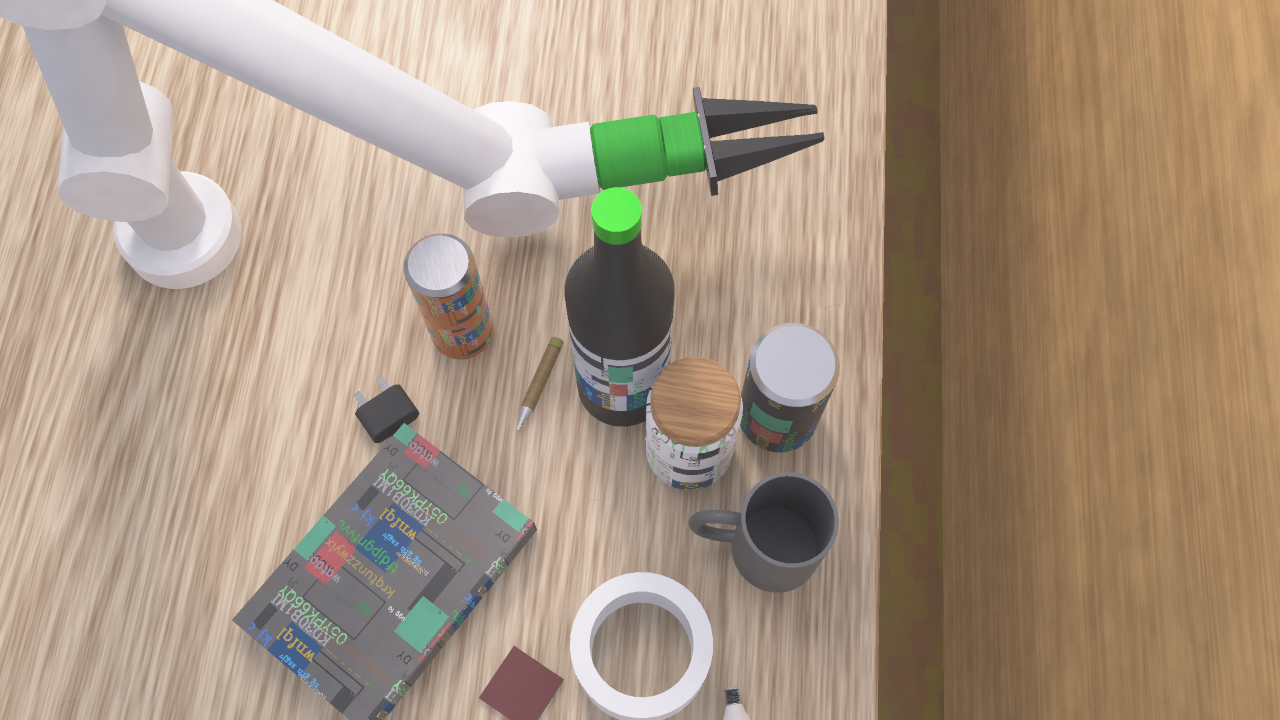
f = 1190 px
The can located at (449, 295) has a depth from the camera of 880 mm.
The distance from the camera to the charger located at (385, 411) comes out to 962 mm.
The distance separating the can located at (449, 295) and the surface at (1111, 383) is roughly 664 mm.
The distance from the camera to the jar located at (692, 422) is 847 mm.
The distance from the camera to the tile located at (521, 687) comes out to 900 mm.
